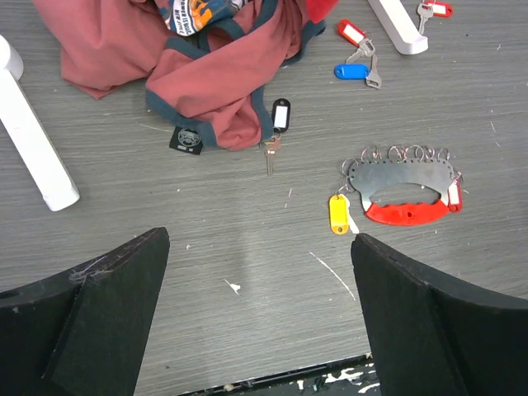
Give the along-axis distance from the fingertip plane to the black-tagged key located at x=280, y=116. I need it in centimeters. 25.3
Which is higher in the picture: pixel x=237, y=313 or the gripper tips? the gripper tips
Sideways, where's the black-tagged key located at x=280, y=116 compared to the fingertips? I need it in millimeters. 22 right
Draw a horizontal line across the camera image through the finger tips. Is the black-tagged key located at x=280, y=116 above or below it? above
